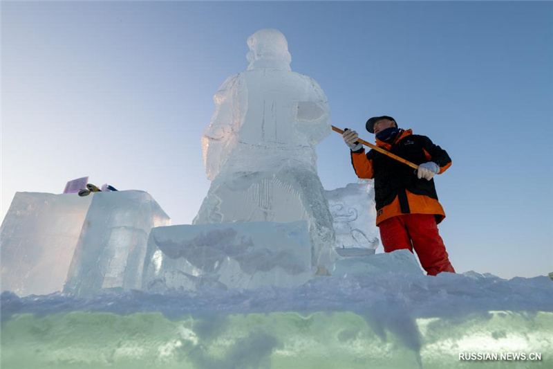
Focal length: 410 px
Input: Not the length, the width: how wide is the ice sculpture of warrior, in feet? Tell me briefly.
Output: Approximately 3.7 ft.
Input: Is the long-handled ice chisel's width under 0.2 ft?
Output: yes
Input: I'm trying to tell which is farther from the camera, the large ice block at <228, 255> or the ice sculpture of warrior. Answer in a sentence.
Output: The ice sculpture of warrior sits farther back.
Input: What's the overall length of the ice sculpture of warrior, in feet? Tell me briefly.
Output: Around 7.1 ft, longest side.
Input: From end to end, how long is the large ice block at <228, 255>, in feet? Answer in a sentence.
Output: It measures roughly 3.3 ft.
